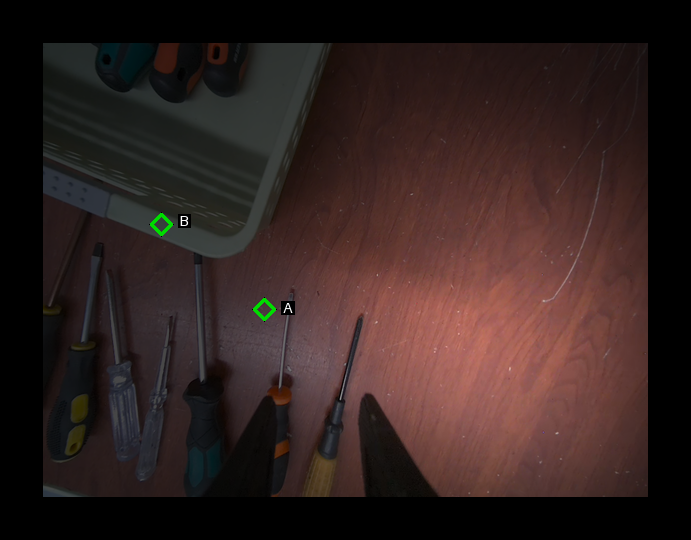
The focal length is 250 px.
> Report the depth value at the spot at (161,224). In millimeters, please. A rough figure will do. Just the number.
102
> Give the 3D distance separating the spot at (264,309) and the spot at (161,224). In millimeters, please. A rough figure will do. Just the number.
108
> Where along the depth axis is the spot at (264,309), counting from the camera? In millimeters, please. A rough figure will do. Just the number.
198
